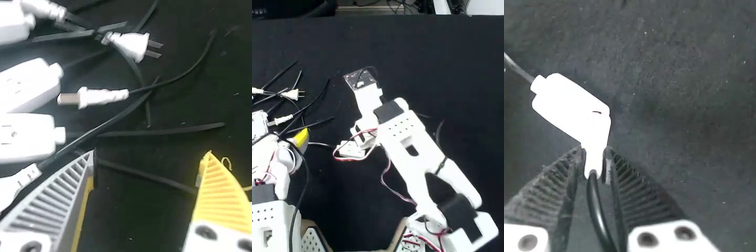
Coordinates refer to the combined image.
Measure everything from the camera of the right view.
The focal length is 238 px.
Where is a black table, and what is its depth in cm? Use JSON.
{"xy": [695, 79], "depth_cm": 17.0}
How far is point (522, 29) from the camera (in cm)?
16.7
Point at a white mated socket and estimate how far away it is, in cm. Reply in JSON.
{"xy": [569, 105], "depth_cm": 16.0}
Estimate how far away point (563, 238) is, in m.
0.090
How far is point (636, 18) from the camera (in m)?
0.161
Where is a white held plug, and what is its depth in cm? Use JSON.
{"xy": [595, 147], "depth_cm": 13.5}
